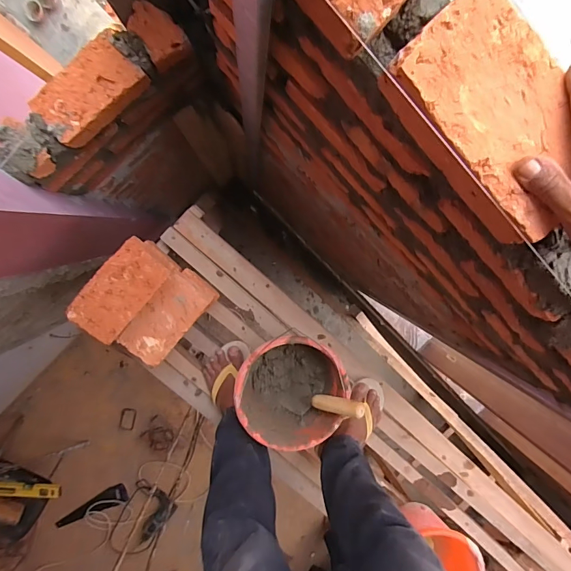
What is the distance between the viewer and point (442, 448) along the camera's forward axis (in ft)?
3.618

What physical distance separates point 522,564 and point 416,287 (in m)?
1.001

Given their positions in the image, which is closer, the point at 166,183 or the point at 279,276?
the point at 166,183

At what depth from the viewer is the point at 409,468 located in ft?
3.559

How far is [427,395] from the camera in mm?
1578

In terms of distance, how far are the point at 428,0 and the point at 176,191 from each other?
4.493 feet

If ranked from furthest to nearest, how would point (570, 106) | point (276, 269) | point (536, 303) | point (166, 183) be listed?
point (276, 269), point (166, 183), point (536, 303), point (570, 106)

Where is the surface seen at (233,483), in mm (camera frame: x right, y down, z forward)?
(-104, 393, 768)

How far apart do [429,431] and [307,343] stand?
1.807 feet

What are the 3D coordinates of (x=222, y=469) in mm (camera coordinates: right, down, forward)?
(-132, 387, 813)

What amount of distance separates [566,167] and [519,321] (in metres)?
0.270

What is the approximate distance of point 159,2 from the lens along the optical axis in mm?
709

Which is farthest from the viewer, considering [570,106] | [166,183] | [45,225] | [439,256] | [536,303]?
[166,183]

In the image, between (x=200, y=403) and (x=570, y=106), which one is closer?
(x=570, y=106)

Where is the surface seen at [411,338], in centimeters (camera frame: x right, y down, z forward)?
(79.1, 33.3, 242.3)

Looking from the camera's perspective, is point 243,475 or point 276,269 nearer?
point 243,475

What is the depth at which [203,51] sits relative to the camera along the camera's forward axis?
0.790 meters

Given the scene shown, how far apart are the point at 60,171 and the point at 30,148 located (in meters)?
0.084

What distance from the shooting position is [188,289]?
82.8cm

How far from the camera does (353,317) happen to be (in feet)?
5.681

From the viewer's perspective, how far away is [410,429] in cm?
107.7

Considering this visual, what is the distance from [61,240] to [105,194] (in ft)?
0.607

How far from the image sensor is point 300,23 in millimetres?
355
